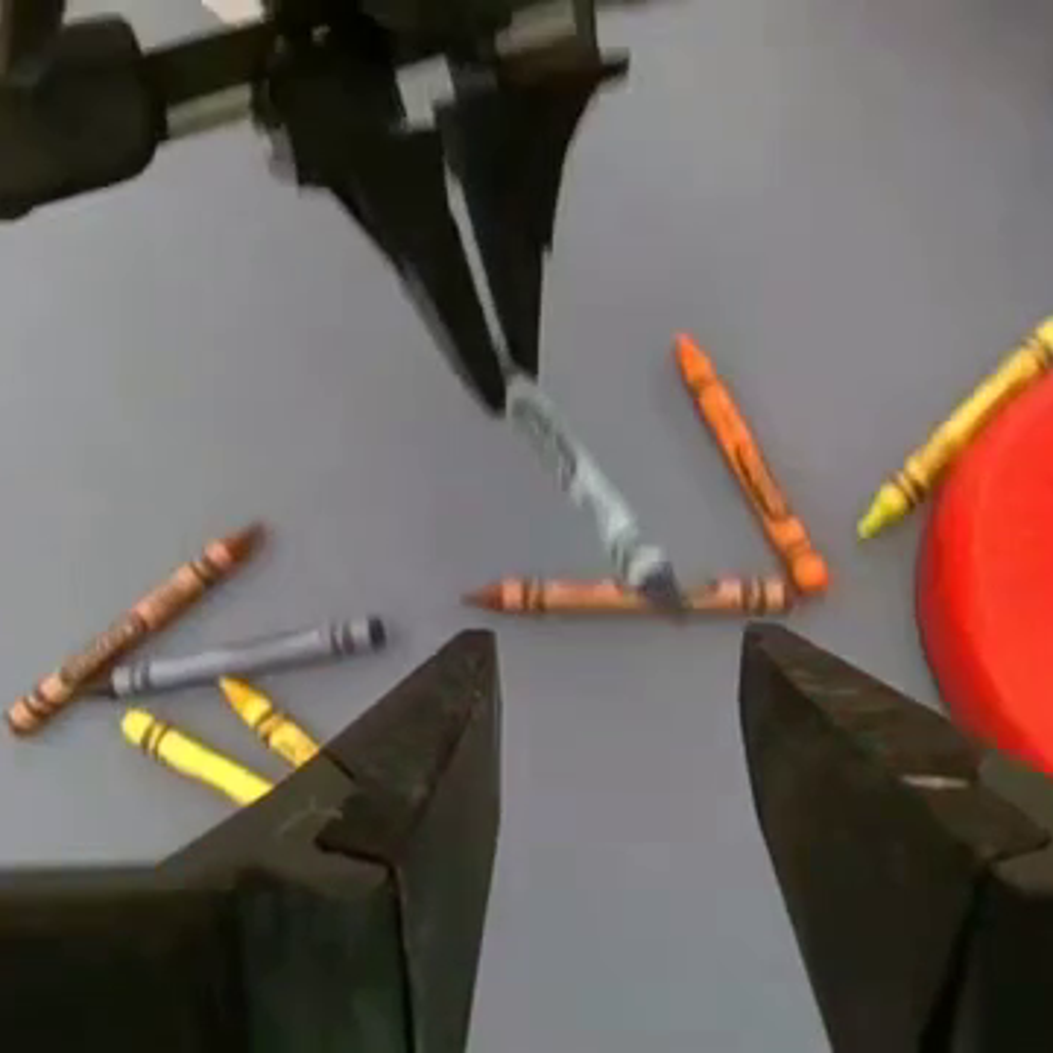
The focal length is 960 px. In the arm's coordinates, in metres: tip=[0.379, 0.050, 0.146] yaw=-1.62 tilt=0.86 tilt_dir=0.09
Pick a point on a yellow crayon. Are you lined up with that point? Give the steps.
Yellow crayon: pixel (1028, 364)
Going straight down, the gripper lands at: (664, 877)
Gap right in the image ≈ 0.113 m
Gap up in the image ≈ 0.137 m
Image right, in the arm's axes = (cos(yaw), sin(yaw)) = (cos(-1.62), sin(-1.62)) = (-0.049, -0.999)
Image up, in the arm's axes = (-sin(yaw), cos(yaw)) = (0.999, -0.049)
Move = gap right × image right + gap up × image up = 0.113 × (-0.049, -0.999) + 0.137 × (0.999, -0.049) = (0.131, -0.120) m
New position = tip + move = (0.379, 0.050) + (0.131, -0.120) = (0.510, -0.070) m
Length of the move = √(0.131² + (-0.120)²) = 0.178 m
Lined up (within 0.02 m)? 0.178 ≥ 0.02, so no
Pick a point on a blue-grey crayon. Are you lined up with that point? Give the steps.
Blue-grey crayon: pixel (331, 642)
Going straight down, the gripper lands at: (664, 877)
Gap right in the image ≈ -0.089 m
Gap up in the image ≈ 0.065 m
Image right, in the arm's axes = (cos(yaw), sin(yaw)) = (cos(-1.62), sin(-1.62)) = (-0.049, -0.999)
Image up, in the arm's axes = (-sin(yaw), cos(yaw)) = (0.999, -0.049)
Move = gap right × image right + gap up × image up = -0.089 × (-0.049, -0.999) + 0.065 × (0.999, -0.049) = (0.069, 0.086) m
New position = tip + move = (0.379, 0.050) + (0.069, 0.086) = (0.448, 0.136) m
Length of the move = √(0.069² + 0.086²) = 0.110 m
Lined up (within 0.02 m)? 0.110 ≥ 0.02, so no
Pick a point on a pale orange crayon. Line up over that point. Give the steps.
Pale orange crayon: pixel (785, 530)
Going straight down, the gripper lands at: (664, 877)
Gap right in the image ≈ 0.040 m
Gap up in the image ≈ 0.089 m
Image right, in the arm's axes = (cos(yaw), sin(yaw)) = (cos(-1.62), sin(-1.62)) = (-0.049, -0.999)
Image up, in the arm's axes = (-sin(yaw), cos(yaw)) = (0.999, -0.049)
Move = gap right × image right + gap up × image up = 0.040 × (-0.049, -0.999) + 0.089 × (0.999, -0.049) = (0.087, -0.044) m
New position = tip + move = (0.379, 0.050) + (0.087, -0.044) = (0.466, 0.006) m
Length of the move = √(0.087² + (-0.044)²) = 0.097 m
Lined up before moving (within 0.02 m)? 0.097 ≥ 0.02, so no
